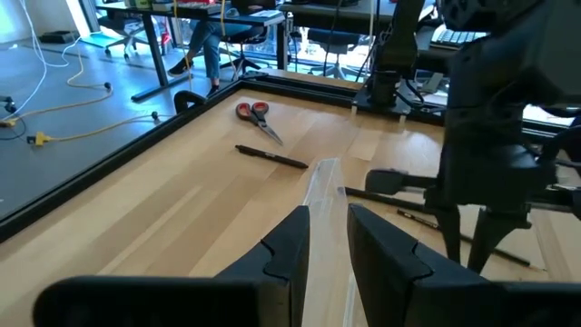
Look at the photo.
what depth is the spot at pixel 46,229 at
390 mm
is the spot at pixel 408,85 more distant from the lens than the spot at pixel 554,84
yes
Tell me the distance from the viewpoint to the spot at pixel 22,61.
4265 mm
